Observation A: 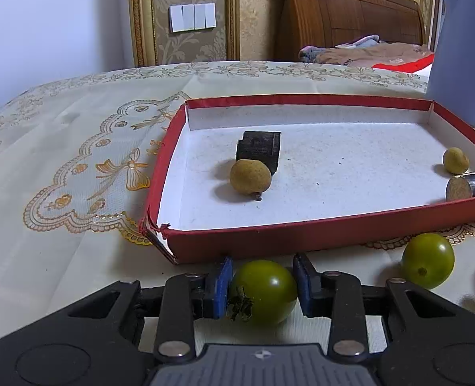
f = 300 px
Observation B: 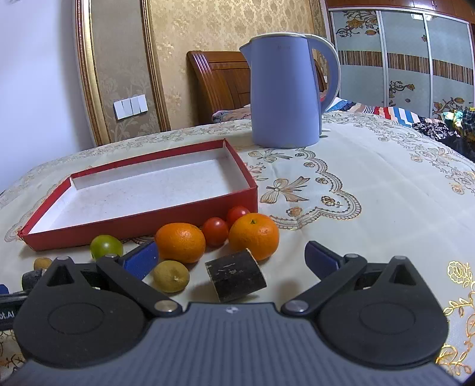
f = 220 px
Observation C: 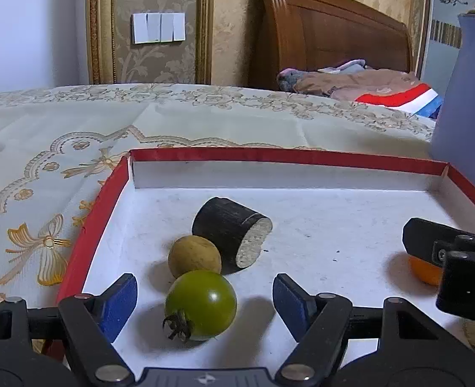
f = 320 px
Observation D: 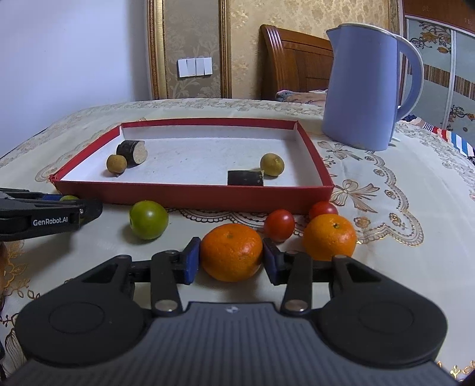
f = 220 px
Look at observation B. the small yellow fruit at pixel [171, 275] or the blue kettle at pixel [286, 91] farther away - the blue kettle
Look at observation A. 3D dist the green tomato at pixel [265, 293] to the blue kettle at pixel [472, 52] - 0.46 m
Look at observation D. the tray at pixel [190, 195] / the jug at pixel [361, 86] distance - 0.34 m
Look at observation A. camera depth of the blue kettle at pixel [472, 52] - 0.31 m
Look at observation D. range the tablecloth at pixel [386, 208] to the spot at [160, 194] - 0.25 m
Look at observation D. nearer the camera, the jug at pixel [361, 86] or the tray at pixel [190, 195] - the tray
